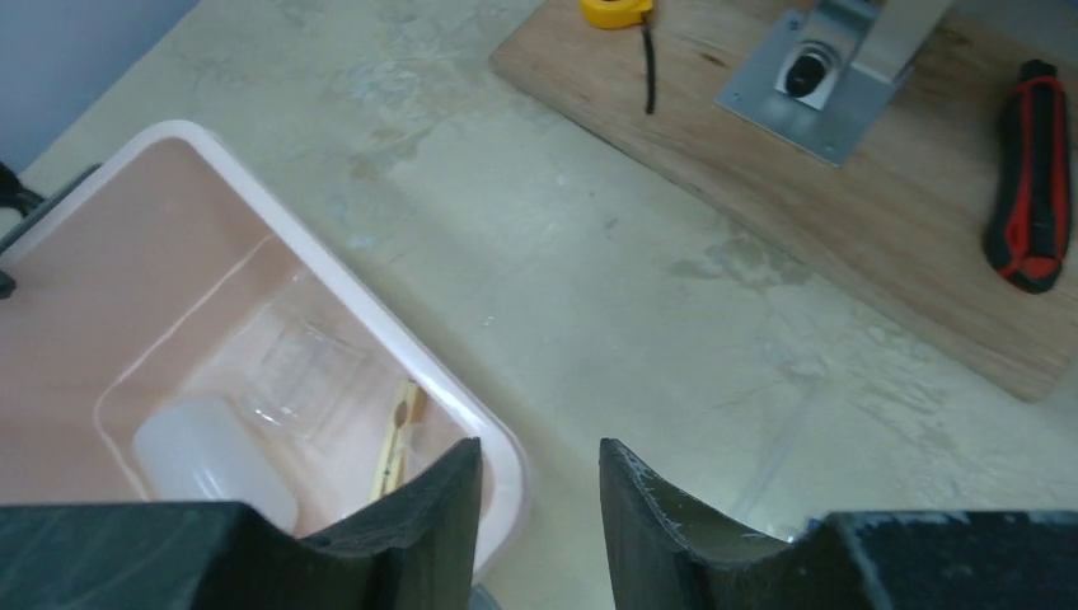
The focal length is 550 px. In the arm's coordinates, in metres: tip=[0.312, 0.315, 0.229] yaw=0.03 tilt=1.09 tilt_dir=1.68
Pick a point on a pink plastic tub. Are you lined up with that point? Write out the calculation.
Pink plastic tub: pixel (184, 292)
Spot straight below the gripper: (596, 483)
Gap right in the picture ≈ -0.254 m
Gap up in the picture ≈ 0.118 m
Picture right, in the arm's axes = (cos(yaw), sin(yaw)) = (cos(0.03), sin(0.03)) = (1.000, 0.030)
Picture up, in the arm's axes = (-sin(yaw), cos(yaw)) = (-0.030, 1.000)
Move = gap right × picture right + gap up × picture up = -0.254 × (1.000, 0.030) + 0.118 × (-0.030, 1.000) = (-0.258, 0.110) m
New position = tip + move = (0.312, 0.315) + (-0.258, 0.110) = (0.054, 0.425) m
Distance to move = √((-0.258)² + 0.110²) = 0.280 m
Lined up (within 0.02 m)? 0.280 ≥ 0.02, so no
